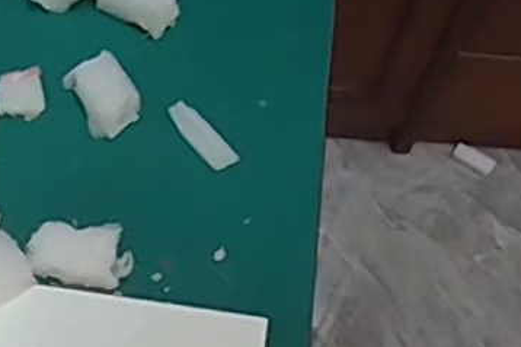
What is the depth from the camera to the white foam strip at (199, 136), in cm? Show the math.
Edge pixels: (173, 104), (230, 167)
Physical span across the view ≈ 4.8 cm
Span in the image = √((230 − 173)² + (167 − 104)²) = 85 px
Focal length ≈ 870 px
Distance = focal length × physical span ÷ span in the image = 870 × 4.8 ÷ 85 = 49.1 cm
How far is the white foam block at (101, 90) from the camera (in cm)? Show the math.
Edge pixels: (81, 62), (121, 132)
Physical span across the view ≈ 4.6 cm
Span in the image = √((121 − 81)² + (132 − 62)²) = 81 px
Distance = focal length × physical span ÷ span in the image = 870 × 4.6 ÷ 81 = 49.4 cm
